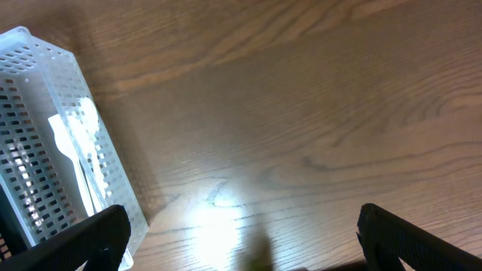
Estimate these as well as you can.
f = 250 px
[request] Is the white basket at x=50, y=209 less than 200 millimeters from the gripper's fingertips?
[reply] no
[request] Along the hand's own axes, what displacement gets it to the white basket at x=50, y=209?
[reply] left: 289 millimeters, down: 187 millimeters, forward: 215 millimeters
